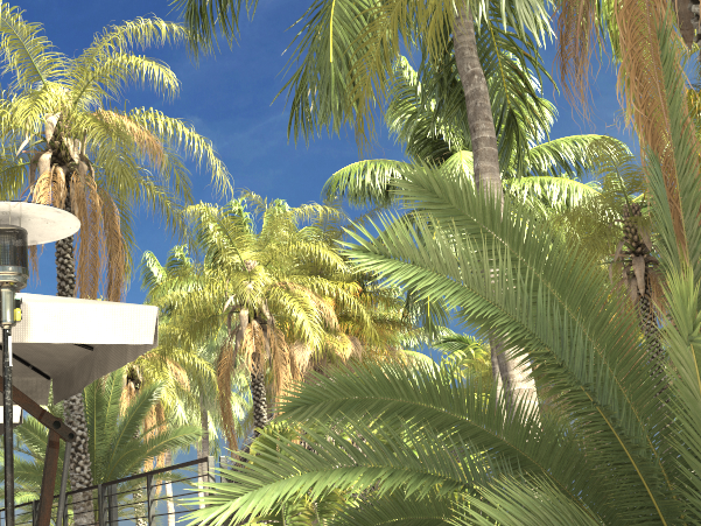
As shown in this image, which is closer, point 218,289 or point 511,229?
point 511,229

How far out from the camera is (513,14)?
1506 centimetres

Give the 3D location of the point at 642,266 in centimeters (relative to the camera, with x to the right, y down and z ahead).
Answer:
(570, 9, 2084)

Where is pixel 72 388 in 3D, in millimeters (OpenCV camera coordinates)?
(-1906, 864, 6954)

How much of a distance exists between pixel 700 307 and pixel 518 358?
7.32 meters

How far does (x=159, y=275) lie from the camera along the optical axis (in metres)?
46.5

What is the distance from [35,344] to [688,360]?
432 centimetres

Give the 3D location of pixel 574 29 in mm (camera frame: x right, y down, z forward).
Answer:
(1781, -1861, 8566)

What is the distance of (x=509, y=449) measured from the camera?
5.51m

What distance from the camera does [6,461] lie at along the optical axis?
4.45 meters

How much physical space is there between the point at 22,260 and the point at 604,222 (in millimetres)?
17306

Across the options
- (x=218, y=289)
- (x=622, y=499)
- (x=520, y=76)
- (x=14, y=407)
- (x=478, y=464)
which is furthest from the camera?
(x=218, y=289)

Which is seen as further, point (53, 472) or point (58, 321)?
point (53, 472)

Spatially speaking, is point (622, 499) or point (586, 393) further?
point (622, 499)

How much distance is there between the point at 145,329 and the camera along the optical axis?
5.43 metres

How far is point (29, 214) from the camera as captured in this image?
4.73m

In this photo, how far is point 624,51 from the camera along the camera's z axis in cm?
739

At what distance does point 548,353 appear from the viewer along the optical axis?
4.70 m

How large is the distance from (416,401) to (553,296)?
3.15ft

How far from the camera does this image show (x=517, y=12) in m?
12.3

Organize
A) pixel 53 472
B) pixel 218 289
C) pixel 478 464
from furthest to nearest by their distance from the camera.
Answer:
pixel 218 289, pixel 53 472, pixel 478 464

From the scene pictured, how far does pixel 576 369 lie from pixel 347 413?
1.56m

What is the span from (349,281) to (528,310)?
26.1 metres
